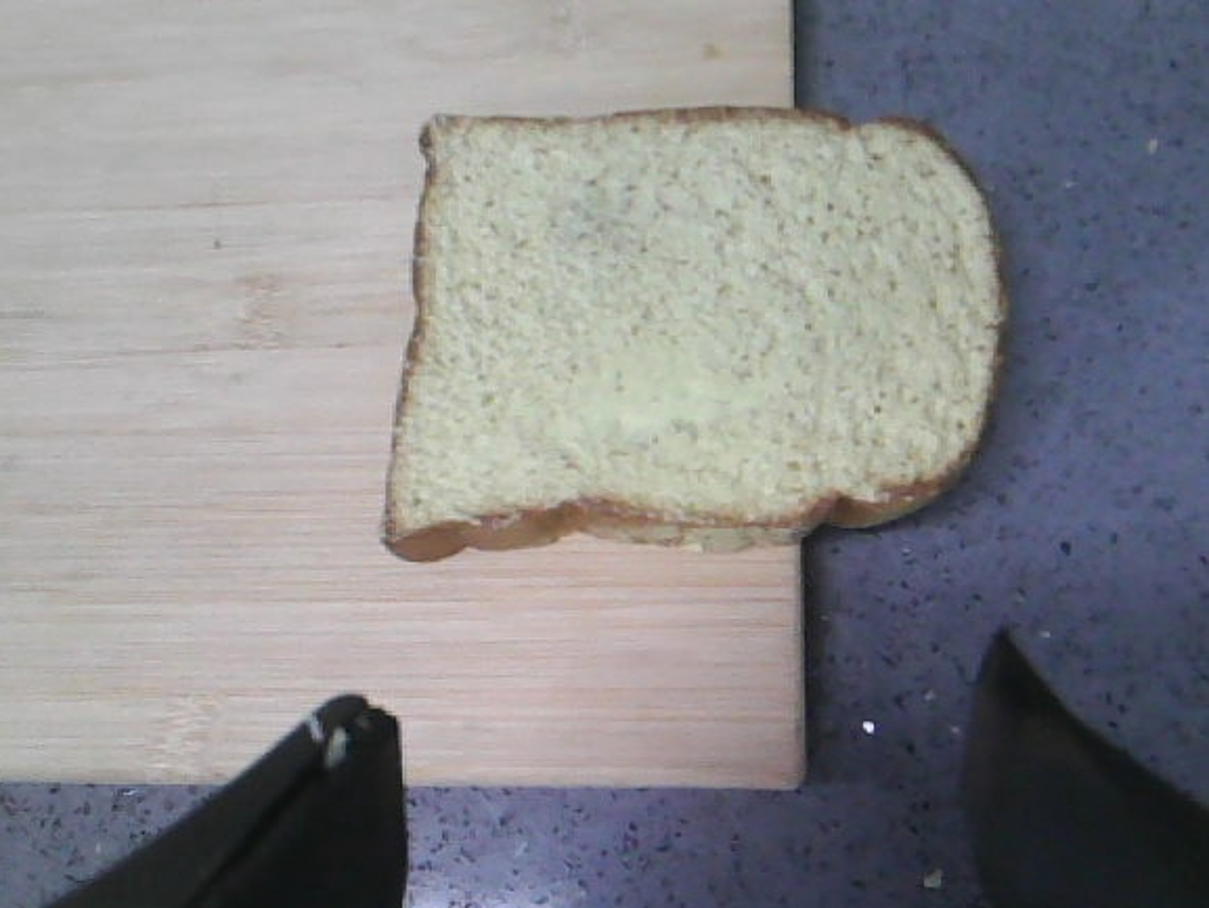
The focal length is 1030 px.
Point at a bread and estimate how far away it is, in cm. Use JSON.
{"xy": [709, 326], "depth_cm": 24.3}
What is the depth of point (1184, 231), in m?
0.275
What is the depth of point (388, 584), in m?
0.251
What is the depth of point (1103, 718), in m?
0.237
